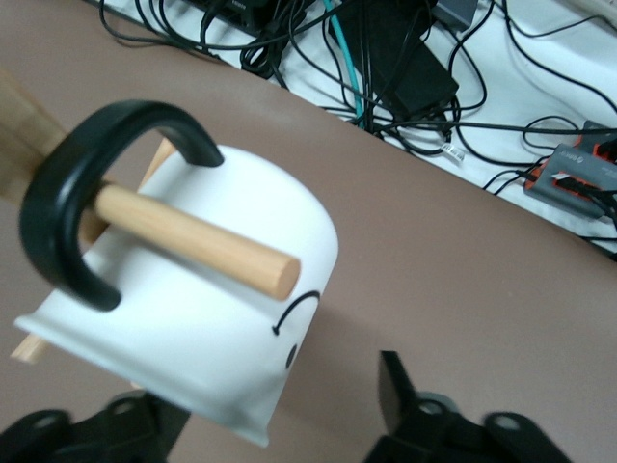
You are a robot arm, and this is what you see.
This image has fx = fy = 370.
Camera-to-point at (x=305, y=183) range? 44.4 centimetres
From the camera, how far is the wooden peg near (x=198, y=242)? 8.1 centimetres
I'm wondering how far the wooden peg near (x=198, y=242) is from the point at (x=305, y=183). 36.9 centimetres
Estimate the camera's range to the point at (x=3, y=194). 9.5 centimetres
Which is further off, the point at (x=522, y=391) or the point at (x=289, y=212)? The point at (x=522, y=391)
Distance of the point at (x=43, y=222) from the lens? 8.3 centimetres
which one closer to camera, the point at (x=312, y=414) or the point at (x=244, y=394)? The point at (x=244, y=394)
